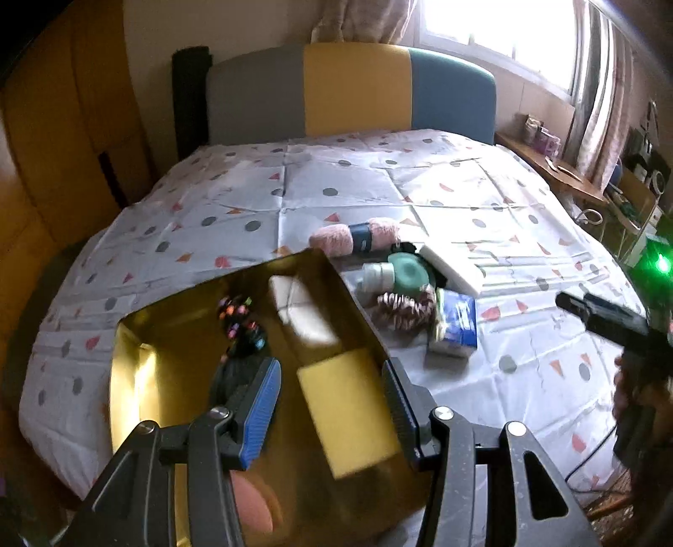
depth to the surface at (340, 369) = 22.1 centimeters
the gold box at (176, 336) compared to the sponge at (346, 410), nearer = The sponge
the surface at (268, 497) distance from viewpoint = 17.6 centimeters
depth of the surface at (422, 427) = 7.0 centimeters
the surface at (160, 384) camera depth = 24.2 centimeters
real distance the surface at (510, 355) to the surface at (160, 384) = 42.6 centimeters
the surface at (191, 237) z-depth = 40.5 centimeters
